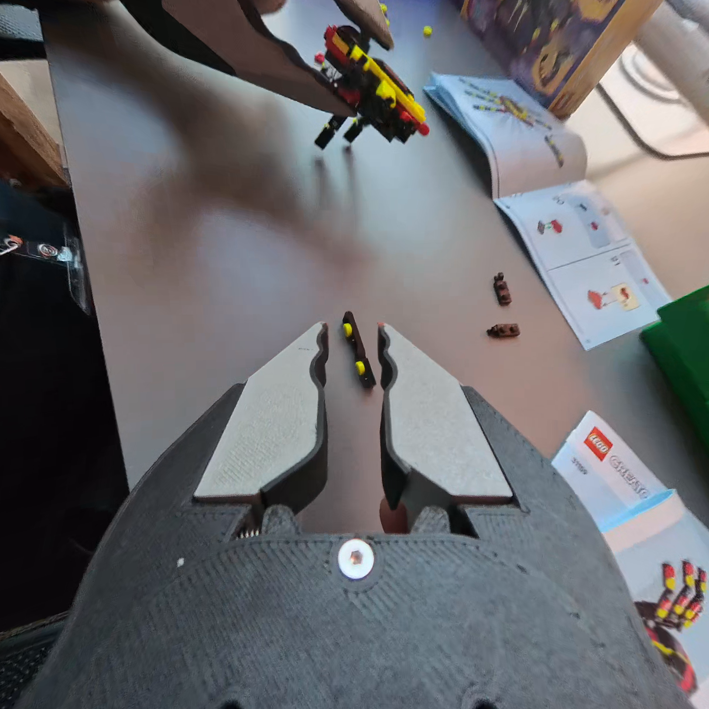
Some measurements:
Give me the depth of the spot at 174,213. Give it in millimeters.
I'd estimate 184 mm.

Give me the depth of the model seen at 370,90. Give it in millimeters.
I'd estimate 139 mm.

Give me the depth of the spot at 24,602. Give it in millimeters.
I'd estimate 248 mm.

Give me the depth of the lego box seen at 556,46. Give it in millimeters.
I'd estimate 249 mm.

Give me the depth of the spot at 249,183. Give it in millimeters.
I'd estimate 201 mm.

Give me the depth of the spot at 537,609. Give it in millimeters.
I'd estimate 44 mm.

